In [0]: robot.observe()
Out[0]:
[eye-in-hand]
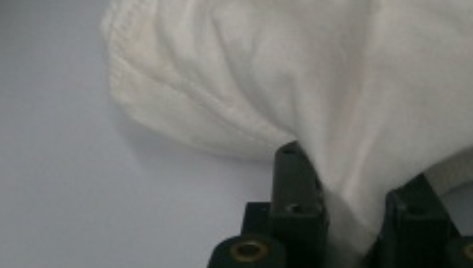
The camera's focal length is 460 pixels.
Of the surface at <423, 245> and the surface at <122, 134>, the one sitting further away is the surface at <122, 134>.
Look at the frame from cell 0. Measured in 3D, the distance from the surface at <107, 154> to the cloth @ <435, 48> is 4.1 in.
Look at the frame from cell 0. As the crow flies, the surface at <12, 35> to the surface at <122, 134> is 2.7 in.
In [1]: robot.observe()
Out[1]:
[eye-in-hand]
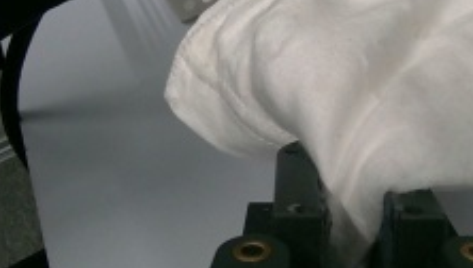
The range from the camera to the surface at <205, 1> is 14.2 in.
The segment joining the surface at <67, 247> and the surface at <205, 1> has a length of 7.9 in.
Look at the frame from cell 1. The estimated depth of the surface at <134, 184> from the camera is 11.5 in.
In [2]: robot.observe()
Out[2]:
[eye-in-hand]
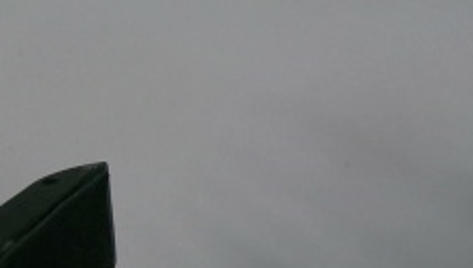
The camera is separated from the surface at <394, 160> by 6.5 in.
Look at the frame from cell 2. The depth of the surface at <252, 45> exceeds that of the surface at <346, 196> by 2.4 in.
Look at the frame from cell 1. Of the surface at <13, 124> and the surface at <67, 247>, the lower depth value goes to the surface at <67, 247>.
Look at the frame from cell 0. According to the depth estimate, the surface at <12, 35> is 7.1 in from the camera.
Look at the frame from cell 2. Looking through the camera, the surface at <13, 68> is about 10.8 in away.
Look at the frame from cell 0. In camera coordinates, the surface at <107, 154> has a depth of 5.8 in.
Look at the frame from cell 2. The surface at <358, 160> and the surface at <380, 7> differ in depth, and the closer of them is the surface at <358, 160>.
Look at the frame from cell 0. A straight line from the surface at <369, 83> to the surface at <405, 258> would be 1.2 in long.
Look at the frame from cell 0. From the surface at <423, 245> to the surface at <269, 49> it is 1.7 in.
